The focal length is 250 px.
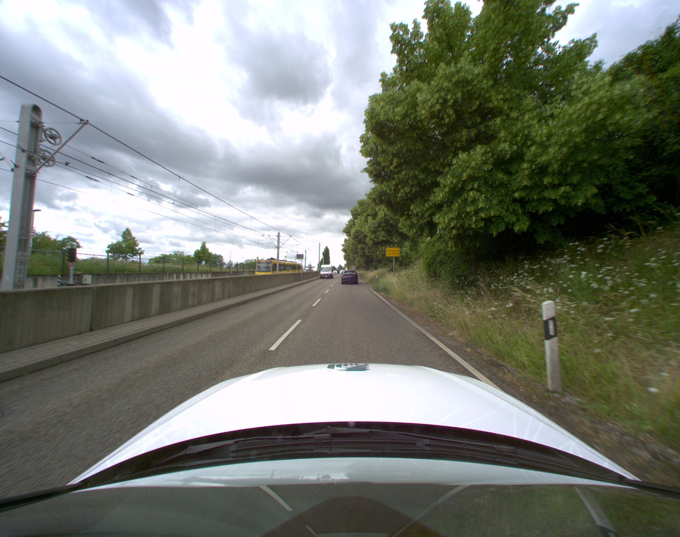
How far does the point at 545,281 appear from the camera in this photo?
6.85 metres

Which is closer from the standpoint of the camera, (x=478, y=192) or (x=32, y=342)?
(x=32, y=342)

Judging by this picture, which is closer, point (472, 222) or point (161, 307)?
point (472, 222)

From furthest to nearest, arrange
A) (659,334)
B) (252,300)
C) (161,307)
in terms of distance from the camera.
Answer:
(252,300) > (161,307) > (659,334)

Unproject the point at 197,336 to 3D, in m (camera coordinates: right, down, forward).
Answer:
(-3.49, 1.61, 6.03)

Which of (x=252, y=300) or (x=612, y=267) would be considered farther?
(x=252, y=300)

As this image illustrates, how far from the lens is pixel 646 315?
4.26 metres

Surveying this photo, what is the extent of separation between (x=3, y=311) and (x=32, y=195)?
6792 mm

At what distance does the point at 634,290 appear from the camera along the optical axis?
4.66 m

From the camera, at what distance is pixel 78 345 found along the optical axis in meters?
4.83

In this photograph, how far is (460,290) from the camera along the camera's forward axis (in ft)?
29.4

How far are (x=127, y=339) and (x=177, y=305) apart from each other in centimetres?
331

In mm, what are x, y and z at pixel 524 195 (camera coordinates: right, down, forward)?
(4458, -1754, 6314)

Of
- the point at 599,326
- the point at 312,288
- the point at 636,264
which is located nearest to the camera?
the point at 599,326

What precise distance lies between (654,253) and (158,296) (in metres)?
12.7

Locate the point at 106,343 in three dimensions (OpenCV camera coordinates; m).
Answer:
(-4.86, 1.55, 5.19)

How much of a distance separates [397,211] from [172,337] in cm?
868

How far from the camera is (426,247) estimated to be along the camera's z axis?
53.6ft

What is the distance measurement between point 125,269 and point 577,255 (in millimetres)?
24111

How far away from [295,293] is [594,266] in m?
14.7

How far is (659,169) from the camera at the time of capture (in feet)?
19.6

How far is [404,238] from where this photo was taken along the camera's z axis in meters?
23.6

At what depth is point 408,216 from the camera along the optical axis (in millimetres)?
10801
